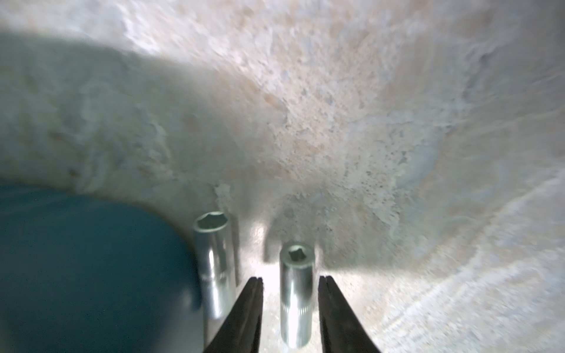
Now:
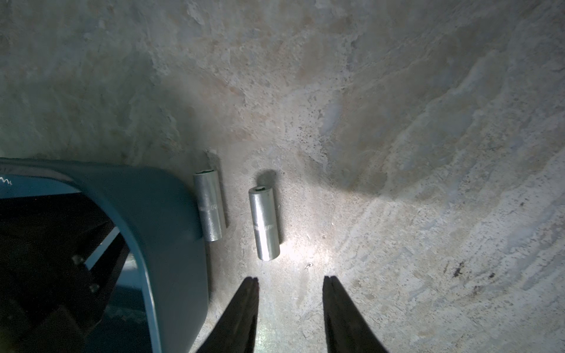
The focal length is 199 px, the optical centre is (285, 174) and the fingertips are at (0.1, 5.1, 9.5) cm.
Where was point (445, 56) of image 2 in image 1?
out of view
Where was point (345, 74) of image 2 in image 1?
[458, 105]
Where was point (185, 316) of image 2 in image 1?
out of view
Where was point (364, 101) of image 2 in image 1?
[474, 150]
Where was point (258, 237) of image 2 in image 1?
[286, 319]
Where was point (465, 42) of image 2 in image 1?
out of view
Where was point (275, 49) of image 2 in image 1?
[354, 44]
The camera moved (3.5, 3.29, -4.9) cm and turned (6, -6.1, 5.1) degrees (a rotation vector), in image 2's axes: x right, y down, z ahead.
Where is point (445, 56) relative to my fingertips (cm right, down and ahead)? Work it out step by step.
Same point in image 1: out of view, so can't triangulate
Depth: about 10.9 cm
Right of the camera: about 8.8 cm
Down from the camera: about -6.1 cm
From the fingertips = (right, down, depth) - fingertips = (8.8, -6.1, 10.9) - (0.1, 5.1, 9.5) = (8.7, -11.2, 1.4) cm
Between the fingers? no
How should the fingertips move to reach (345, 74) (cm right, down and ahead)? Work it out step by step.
Same point in image 1: (458, 105)
Lens distortion: small
Without the rotation = (458, 105) rotated by (-6, 6.1, -5.1) degrees = (485, 105)
Disparity in x = 485 - 345 = 140 px
Pixels from centre = 485 - 285 = 200 px
Depth = (focal length * move right - pixels from centre * move ahead) / disparity = (199 * 3.5 - 200 * (-4.9)) / 140 = (696.5 - (-980)) / 140 = 1676.5 / 140 = 12.0 cm
Right of the camera: about 3.6 cm
Down from the camera: about -5.6 cm
From the fingertips = (right, down, depth) - fingertips = (3.6, -5.6, 12.0) - (0.1, 5.1, 9.5) = (3.5, -10.7, 2.5) cm
Between the fingers? no
